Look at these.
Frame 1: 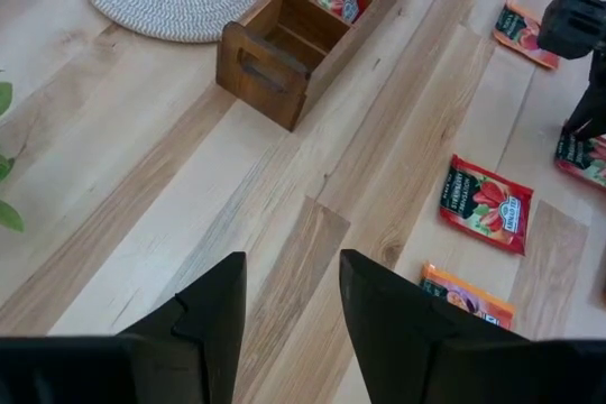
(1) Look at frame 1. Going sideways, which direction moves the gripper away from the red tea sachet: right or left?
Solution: left
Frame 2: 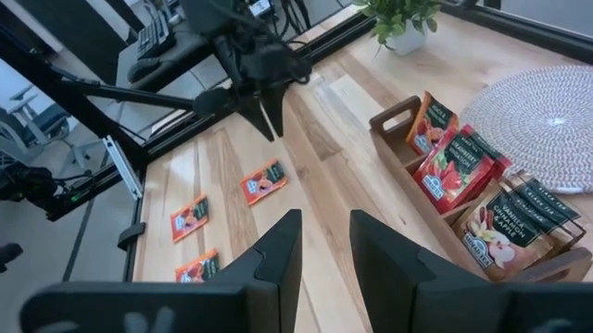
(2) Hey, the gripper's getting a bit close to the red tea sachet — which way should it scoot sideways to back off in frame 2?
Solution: left
